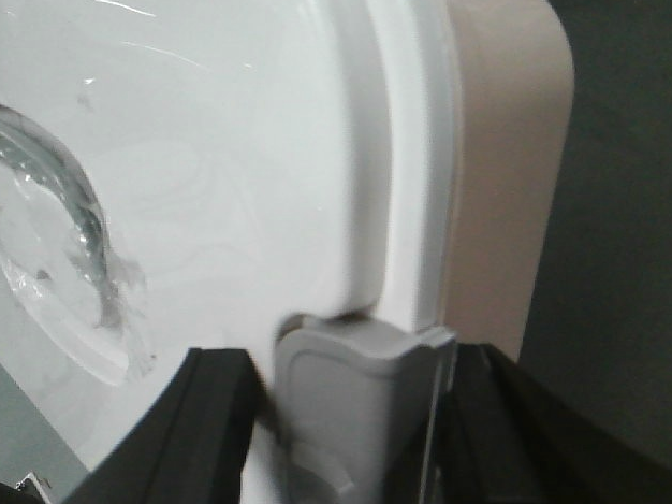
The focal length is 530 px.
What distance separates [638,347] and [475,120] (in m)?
0.35

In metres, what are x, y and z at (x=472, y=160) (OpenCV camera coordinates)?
(0.022, -0.015, 0.086)

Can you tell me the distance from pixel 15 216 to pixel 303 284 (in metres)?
0.13

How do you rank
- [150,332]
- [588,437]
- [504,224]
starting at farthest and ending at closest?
[150,332], [504,224], [588,437]

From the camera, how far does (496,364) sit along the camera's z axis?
98mm

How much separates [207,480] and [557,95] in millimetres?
81

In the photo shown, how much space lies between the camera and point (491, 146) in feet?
0.29

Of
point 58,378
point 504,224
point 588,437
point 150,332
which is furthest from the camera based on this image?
point 58,378

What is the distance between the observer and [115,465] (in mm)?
72

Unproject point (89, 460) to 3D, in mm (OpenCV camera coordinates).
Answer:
(-115, 97, 256)

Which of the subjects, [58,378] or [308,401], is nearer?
[308,401]

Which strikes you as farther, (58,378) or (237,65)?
(58,378)

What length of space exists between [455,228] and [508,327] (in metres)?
0.04

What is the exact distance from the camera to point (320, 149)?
0.08 meters

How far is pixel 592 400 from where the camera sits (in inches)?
14.56

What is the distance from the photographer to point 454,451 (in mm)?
83

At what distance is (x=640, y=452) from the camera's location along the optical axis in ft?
0.25

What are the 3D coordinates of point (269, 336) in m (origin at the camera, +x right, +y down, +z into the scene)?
(-0.013, 0.016, 0.104)

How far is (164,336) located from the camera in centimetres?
14.2

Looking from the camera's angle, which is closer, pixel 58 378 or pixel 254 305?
pixel 254 305

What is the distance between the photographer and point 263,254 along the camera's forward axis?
0.10m

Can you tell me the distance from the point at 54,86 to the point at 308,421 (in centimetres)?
10.0

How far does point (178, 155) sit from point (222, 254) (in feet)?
0.07
